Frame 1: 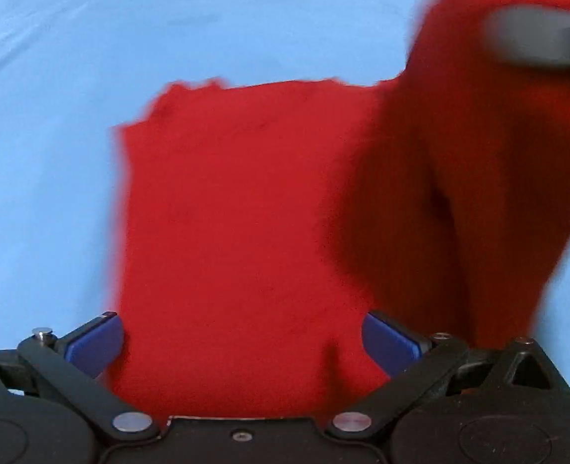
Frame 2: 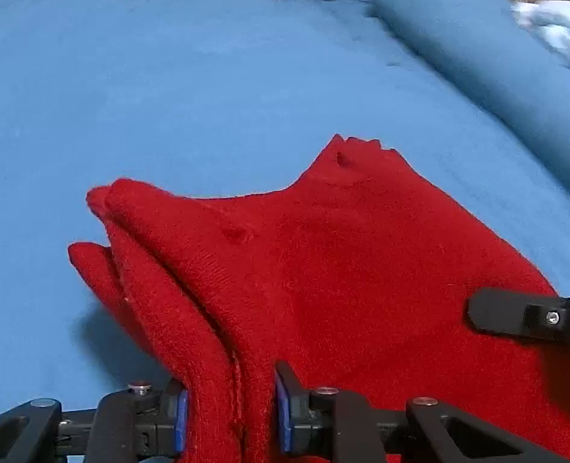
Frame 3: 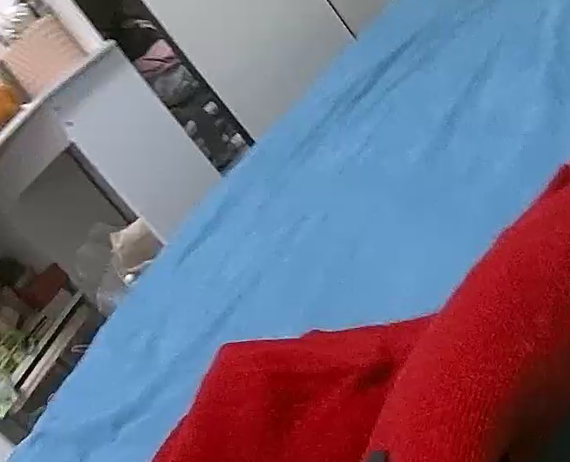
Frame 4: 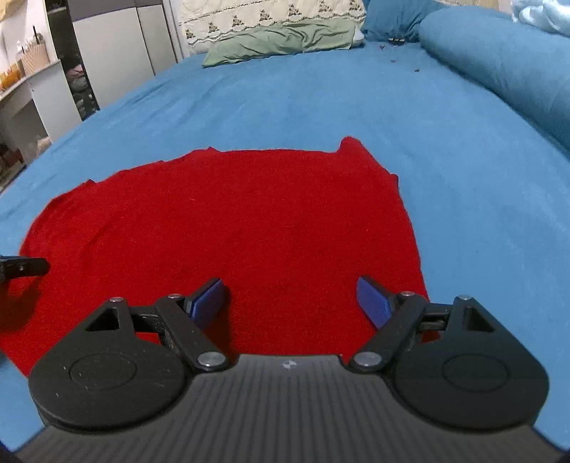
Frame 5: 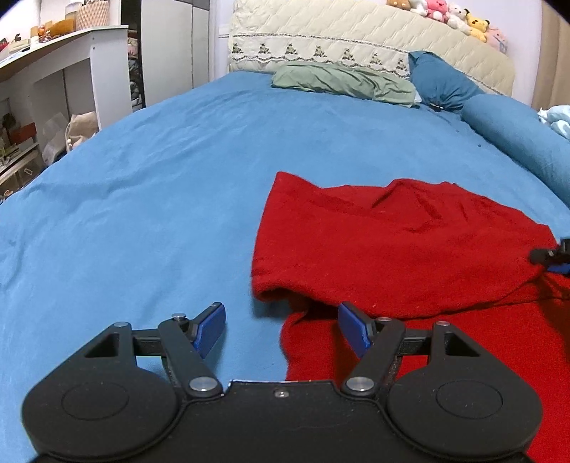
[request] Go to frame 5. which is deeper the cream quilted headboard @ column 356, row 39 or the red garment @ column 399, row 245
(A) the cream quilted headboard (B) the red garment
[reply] A
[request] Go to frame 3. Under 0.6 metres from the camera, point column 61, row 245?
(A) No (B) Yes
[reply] A
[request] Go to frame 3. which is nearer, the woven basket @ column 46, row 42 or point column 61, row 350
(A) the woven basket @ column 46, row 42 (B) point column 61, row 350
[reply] A
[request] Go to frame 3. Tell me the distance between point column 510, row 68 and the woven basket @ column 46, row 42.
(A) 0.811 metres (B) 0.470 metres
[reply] A
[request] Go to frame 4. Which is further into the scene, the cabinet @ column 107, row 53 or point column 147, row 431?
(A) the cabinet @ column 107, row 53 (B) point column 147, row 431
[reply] A
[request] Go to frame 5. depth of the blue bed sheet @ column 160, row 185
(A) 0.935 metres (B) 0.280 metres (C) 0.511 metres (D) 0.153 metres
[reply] B
